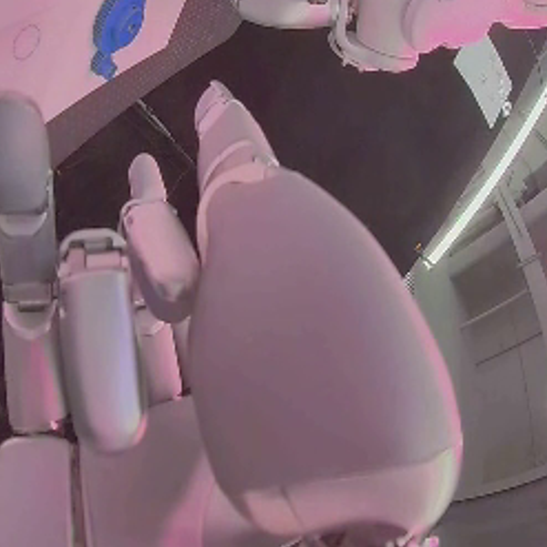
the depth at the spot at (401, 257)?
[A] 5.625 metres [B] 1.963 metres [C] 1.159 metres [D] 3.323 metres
C
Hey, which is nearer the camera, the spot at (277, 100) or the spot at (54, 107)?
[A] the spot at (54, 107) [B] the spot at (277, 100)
A
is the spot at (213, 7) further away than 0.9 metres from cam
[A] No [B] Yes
A
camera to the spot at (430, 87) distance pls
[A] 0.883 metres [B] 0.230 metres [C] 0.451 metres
A
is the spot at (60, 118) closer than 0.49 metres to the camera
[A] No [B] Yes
B
